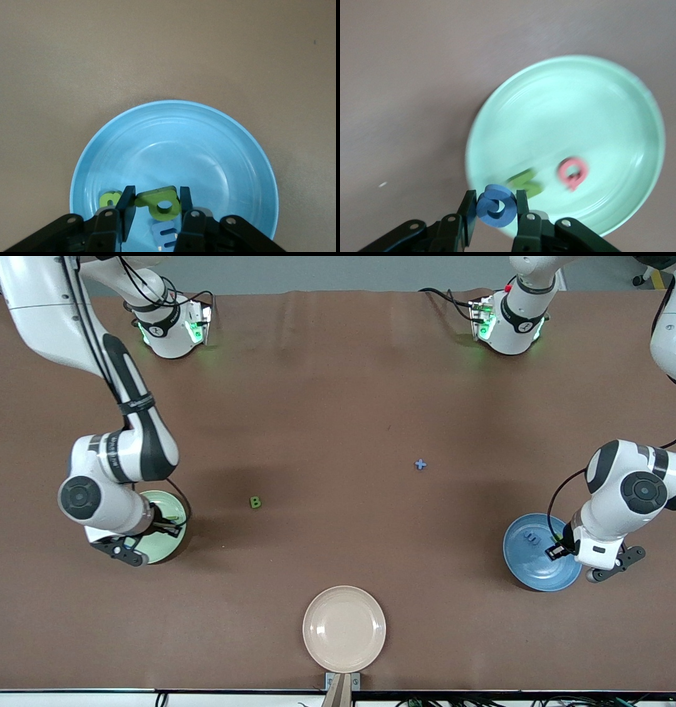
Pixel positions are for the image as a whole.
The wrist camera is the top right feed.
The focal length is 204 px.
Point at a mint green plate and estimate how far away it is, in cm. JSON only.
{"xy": [602, 110], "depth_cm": 21.7}
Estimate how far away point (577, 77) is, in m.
0.204
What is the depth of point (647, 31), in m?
0.207
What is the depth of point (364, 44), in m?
0.195
